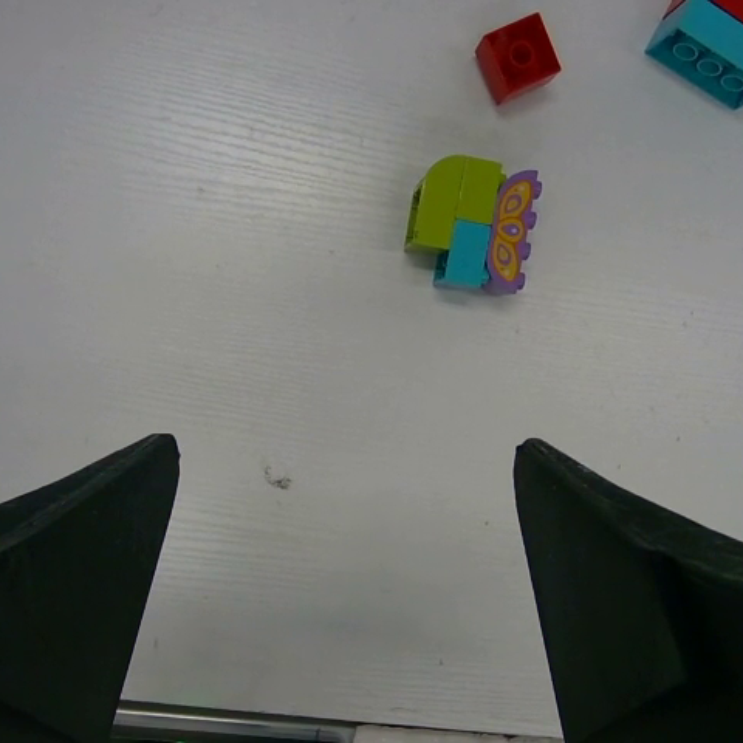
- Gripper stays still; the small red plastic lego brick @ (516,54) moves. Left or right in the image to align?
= left
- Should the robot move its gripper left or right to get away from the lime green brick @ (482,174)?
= left
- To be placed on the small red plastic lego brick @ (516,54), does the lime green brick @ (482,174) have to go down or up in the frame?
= up
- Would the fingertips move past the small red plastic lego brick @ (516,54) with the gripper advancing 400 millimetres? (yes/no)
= yes
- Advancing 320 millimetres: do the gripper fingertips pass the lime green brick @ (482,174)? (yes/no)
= yes
